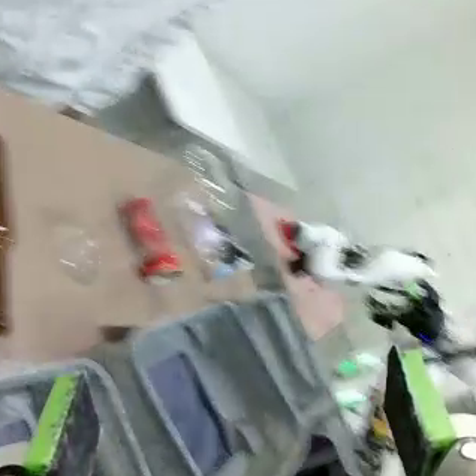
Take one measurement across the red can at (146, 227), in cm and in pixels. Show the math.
Physical span ≈ 12.1 cm
Opposite edges: (136, 198), (164, 278)
Apparent span = √((164 - 136)² + (278 - 198)²) = 85 px
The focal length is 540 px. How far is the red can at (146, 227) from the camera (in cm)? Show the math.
Depth = focal length · physical span / apparent span = 540 · 12.1 / 85 = 76.9 cm
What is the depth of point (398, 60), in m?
3.438
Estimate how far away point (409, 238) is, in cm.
339.0
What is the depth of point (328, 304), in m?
2.480
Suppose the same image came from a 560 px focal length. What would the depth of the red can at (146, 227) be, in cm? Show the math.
Depth = focal length · physical span / apparent span = 560 · 12.1 / 85 = 79.7 cm
